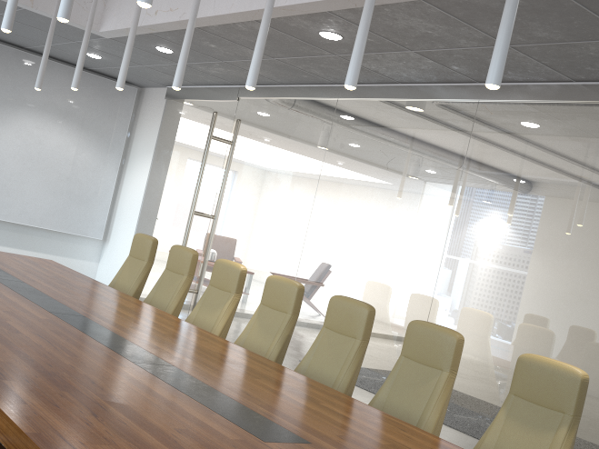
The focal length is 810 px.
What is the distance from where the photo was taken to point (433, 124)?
7.87 meters

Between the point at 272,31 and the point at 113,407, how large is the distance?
15.7 ft

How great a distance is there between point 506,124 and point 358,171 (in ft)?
6.08

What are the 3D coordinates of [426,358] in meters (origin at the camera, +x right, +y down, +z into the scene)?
(0.80, 0.84, 5.09)

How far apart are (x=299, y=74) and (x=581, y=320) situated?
422 cm

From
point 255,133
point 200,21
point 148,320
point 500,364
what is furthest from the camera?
point 255,133

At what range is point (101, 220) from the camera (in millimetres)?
12634

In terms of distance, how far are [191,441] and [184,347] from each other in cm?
206

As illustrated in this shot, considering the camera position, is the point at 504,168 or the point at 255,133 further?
the point at 255,133

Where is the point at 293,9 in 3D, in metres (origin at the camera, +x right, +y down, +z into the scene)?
(-0.05, -1.71, 6.40)

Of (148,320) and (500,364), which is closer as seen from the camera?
(148,320)

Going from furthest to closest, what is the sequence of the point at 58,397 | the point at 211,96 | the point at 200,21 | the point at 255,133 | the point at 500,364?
the point at 211,96, the point at 255,133, the point at 200,21, the point at 500,364, the point at 58,397

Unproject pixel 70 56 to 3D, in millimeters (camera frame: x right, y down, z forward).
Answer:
(-3284, -2404, 11454)

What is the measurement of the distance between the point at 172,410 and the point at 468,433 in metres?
4.08

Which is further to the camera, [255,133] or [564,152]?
[255,133]

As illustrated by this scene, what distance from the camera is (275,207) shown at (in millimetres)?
9549

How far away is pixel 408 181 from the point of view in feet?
26.2

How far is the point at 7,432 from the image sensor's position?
279 cm

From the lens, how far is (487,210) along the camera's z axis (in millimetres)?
7181

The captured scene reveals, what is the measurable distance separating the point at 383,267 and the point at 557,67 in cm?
261

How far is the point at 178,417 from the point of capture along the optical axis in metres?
3.36

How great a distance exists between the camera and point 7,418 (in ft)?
9.24

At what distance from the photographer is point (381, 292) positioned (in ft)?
26.2
